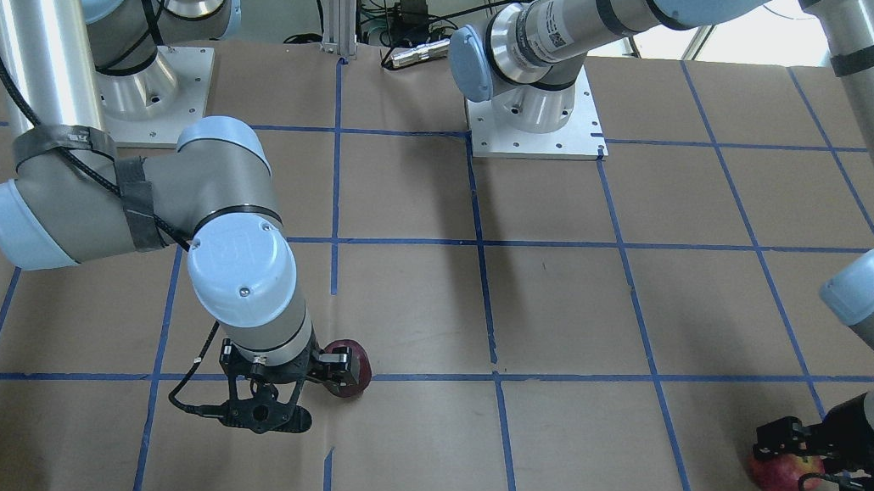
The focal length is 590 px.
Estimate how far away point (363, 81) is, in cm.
115.7
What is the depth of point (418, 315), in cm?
90.8
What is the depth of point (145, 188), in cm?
47.6
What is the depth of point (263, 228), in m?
0.442
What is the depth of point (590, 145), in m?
1.089
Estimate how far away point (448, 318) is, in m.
0.909
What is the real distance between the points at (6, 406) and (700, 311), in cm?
103.6
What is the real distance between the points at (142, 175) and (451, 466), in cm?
54.4
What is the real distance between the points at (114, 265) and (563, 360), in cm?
70.7
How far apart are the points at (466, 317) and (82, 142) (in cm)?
59.3
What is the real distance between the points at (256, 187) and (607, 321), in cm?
63.7
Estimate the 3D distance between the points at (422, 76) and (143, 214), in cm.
82.1
